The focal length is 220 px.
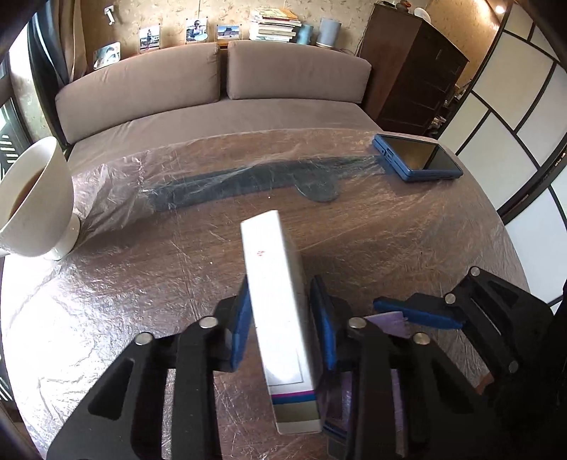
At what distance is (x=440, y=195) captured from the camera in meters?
0.217

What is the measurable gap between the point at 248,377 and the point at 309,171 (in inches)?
6.51

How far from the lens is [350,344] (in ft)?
0.233

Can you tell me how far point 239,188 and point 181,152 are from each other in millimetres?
72

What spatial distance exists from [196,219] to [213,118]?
37.81 inches

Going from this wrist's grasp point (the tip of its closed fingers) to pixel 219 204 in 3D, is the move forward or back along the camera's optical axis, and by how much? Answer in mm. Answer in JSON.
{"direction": "forward", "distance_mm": 24}

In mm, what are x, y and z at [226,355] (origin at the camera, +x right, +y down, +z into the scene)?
(-20, 45, 68)

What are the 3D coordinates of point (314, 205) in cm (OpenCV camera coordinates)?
(2.6, -2.0, 16.8)

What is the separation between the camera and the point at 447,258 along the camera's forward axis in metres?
0.167

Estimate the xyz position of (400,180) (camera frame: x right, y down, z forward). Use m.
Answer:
(0.131, -0.056, 0.210)

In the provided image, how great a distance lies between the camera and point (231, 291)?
125 millimetres

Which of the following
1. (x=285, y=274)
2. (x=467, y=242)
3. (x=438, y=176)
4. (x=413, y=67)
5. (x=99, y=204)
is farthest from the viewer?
(x=413, y=67)

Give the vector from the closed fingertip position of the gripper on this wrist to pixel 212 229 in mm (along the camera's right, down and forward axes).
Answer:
(-47, -36, 13)

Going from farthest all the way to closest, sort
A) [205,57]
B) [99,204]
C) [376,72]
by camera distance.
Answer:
[376,72], [205,57], [99,204]

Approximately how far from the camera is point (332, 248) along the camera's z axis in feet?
0.498

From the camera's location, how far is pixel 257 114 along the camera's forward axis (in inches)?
38.03

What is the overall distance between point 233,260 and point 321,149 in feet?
0.475

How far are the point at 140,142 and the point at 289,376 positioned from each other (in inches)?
40.08

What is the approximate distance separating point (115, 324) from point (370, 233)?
196 millimetres

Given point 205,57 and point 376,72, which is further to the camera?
point 376,72

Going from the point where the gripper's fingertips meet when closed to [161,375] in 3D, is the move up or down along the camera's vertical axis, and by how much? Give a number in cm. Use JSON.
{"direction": "down", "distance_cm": 1.8}

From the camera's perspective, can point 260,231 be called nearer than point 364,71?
Yes

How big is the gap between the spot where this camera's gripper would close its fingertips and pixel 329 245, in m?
0.048

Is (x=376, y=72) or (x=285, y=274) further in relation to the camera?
(x=376, y=72)

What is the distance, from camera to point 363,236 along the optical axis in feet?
0.530

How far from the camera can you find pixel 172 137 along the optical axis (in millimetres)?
787

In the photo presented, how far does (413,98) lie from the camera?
1197 millimetres
